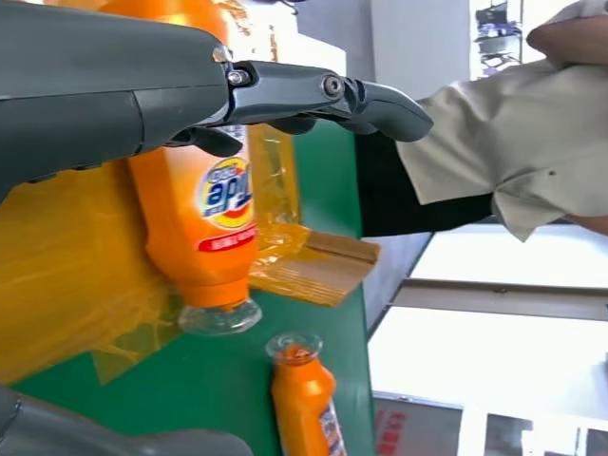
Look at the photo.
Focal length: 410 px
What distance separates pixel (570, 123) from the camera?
Pixel (570, 123) sits about 80.3 centimetres away.

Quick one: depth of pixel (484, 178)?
90.3 centimetres, roughly.

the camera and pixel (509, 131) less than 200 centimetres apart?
Yes.

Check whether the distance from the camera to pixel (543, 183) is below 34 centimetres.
No.

